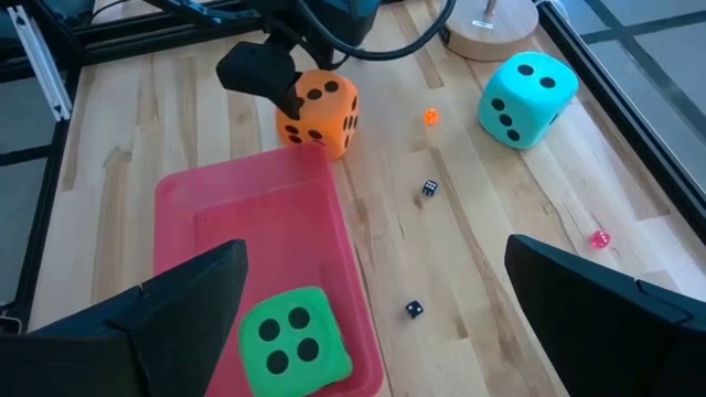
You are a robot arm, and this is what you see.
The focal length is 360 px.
Query: Starting your eye at the green die near 295,357 in the image and moving it to the teal die near 533,84, does your gaze move right or left?
Result: Right.
Query: If the teal die near 533,84 slid sideways at a constant speed, which way, right or left, would get it out of the photo later?
Result: Left.
